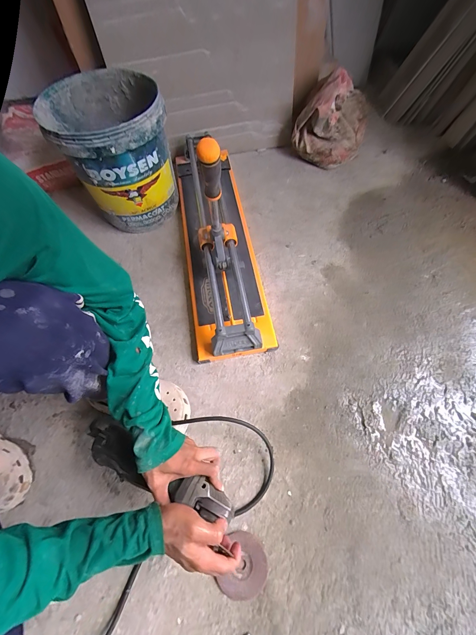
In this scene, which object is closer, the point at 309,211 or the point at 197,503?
the point at 197,503

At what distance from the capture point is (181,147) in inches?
38.74

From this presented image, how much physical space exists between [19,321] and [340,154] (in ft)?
3.571

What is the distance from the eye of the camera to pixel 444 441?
59.5cm

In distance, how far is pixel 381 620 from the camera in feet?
1.538

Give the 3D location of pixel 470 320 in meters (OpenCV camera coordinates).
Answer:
(0.629, 0.009, 0.733)

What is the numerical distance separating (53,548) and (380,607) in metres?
0.552

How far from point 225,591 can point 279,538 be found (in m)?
0.128

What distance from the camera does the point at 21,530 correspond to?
32.1 centimetres

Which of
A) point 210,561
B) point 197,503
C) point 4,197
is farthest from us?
point 197,503

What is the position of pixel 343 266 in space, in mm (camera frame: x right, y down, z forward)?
(316, -151, 813)

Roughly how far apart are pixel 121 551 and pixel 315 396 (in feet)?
1.533

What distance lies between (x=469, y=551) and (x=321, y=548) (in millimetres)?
276

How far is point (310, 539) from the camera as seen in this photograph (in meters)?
0.525

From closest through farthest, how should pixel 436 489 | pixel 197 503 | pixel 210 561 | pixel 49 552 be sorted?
pixel 49 552
pixel 210 561
pixel 197 503
pixel 436 489

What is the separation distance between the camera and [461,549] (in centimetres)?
50.9

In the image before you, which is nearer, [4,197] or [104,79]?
[4,197]

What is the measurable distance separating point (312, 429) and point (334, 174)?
2.917 feet

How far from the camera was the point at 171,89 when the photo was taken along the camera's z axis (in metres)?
0.906

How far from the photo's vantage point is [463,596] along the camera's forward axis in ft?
1.573

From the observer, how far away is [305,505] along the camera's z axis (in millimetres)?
547

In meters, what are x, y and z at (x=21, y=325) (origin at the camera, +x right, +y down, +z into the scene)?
(-0.189, 0.007, 0.238)

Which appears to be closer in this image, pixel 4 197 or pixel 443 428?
pixel 4 197
